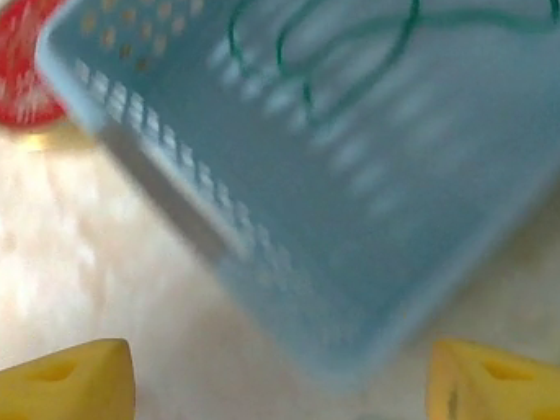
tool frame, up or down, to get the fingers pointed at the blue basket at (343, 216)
down

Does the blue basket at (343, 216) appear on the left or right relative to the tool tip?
right

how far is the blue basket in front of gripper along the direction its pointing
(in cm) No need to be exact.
19

